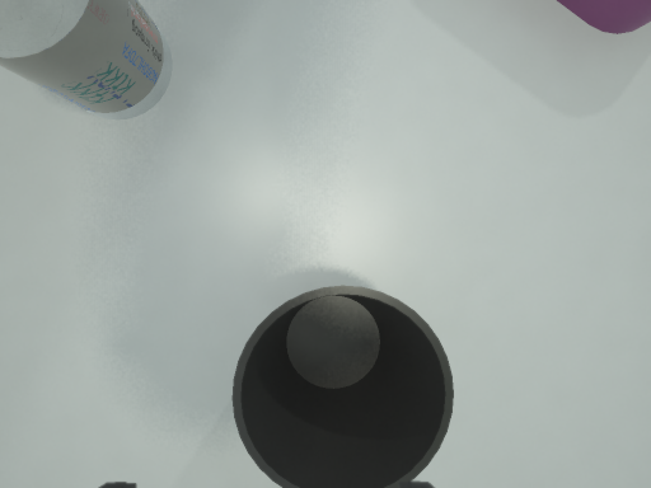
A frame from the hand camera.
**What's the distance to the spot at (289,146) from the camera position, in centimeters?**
25

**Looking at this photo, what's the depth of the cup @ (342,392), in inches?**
10

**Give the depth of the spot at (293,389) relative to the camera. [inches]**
9

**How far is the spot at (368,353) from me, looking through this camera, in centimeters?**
25

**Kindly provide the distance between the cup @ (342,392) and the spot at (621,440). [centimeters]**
15

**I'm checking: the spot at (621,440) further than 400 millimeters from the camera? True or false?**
false

